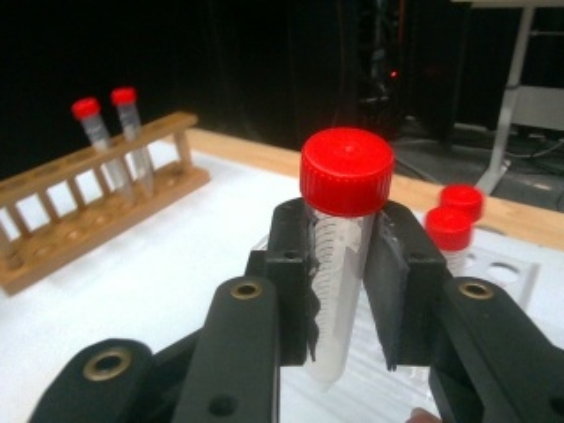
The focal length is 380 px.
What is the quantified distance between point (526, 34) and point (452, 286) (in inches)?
61.73

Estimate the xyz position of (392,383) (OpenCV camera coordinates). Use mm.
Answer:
(69, 108, 236)

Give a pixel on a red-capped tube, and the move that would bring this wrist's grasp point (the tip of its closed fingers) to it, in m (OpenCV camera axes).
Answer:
(342,256), offset (-0.001, 0.004, -0.027)

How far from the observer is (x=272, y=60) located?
1.511m

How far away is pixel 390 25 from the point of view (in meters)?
1.849

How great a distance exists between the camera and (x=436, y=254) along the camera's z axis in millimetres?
72

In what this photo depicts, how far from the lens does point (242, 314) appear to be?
2.45 inches

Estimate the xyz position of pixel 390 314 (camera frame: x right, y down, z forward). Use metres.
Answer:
(0.023, 0.021, 0.078)

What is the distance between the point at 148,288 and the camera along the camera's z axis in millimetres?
337

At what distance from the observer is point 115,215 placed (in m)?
0.416

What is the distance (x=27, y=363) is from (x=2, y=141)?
0.915 metres

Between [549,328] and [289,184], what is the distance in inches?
11.63

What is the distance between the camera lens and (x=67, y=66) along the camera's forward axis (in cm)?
111.8

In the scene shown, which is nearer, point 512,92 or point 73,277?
point 73,277

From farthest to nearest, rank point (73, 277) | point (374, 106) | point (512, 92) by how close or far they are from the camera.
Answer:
point (374, 106) → point (512, 92) → point (73, 277)

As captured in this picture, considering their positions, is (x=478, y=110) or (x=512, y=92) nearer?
(x=512, y=92)

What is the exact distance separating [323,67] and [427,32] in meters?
0.578

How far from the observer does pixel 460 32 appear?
4.479 ft
